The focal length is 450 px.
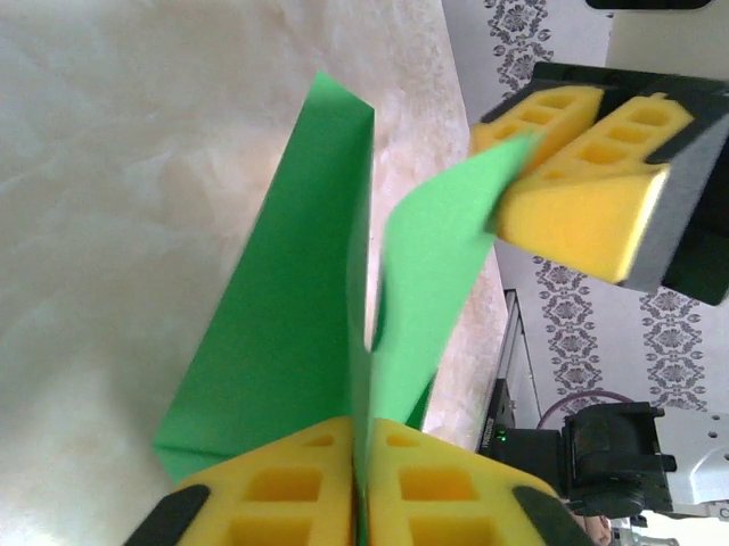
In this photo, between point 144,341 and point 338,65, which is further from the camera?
point 338,65

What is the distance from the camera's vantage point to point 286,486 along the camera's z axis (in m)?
0.072

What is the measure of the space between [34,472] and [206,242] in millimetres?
82

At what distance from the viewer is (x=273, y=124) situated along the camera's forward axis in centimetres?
20.2

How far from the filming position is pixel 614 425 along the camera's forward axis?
38.1cm

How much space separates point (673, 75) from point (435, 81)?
0.336 metres

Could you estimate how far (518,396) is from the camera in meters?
0.622

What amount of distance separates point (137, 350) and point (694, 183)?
0.540ft

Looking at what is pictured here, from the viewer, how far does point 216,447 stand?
108mm

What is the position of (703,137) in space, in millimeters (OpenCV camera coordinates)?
(89, -36, 114)

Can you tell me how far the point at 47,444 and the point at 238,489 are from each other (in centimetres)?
7.1

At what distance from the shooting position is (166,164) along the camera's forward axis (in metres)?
0.147

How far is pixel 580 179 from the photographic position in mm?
113

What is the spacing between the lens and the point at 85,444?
0.371ft

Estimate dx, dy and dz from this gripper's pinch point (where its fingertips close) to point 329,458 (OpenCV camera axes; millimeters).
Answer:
(-5, -5, -21)

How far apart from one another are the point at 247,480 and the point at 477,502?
0.034 m

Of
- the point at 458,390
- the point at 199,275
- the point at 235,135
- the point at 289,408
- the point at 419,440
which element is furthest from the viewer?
the point at 458,390

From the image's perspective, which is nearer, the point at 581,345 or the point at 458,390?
the point at 458,390

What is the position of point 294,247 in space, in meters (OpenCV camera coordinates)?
(-0.015, -0.007, 0.110)

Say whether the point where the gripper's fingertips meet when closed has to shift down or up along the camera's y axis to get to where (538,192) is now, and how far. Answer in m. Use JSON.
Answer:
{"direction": "up", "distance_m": 0.056}

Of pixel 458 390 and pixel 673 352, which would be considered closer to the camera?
pixel 458 390

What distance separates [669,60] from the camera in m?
0.147

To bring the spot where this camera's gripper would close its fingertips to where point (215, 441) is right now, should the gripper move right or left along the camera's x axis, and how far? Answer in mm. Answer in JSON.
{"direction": "left", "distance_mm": 35}

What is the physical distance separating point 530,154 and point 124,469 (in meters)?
0.141

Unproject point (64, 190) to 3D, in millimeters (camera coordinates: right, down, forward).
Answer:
(-77, -23, 116)

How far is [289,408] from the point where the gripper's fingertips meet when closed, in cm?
2.3

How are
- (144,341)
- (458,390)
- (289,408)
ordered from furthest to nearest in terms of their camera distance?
1. (458,390)
2. (144,341)
3. (289,408)
